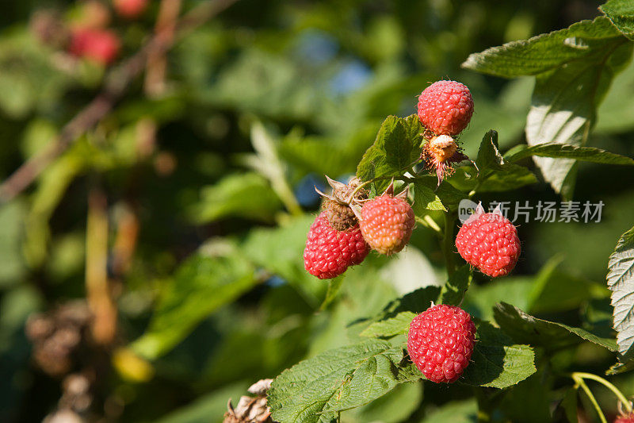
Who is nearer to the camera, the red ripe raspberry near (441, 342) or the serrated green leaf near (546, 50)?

red ripe raspberry

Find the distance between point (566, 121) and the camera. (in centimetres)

27.8

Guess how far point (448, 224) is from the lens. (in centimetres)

24.3

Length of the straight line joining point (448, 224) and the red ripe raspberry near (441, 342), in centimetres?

4.2

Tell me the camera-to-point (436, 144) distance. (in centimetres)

22.5

